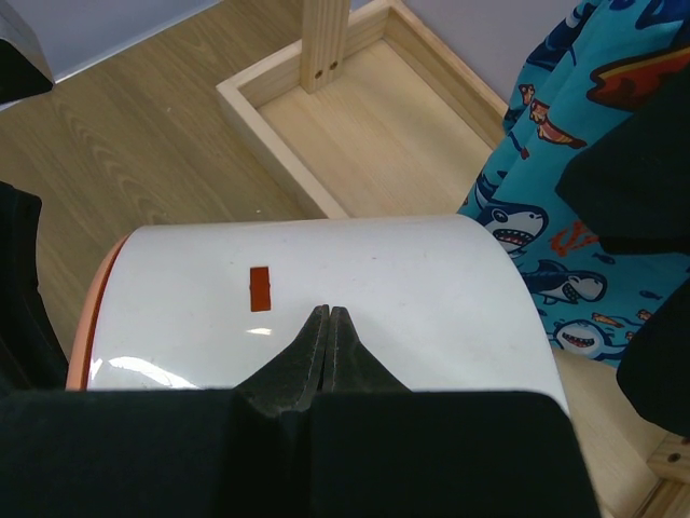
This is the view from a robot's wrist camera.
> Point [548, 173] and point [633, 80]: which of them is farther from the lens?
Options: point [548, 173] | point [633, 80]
point [548, 173]
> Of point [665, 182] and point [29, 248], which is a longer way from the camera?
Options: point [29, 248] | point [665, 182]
point [29, 248]
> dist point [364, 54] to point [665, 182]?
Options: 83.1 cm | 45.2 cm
45.2 cm
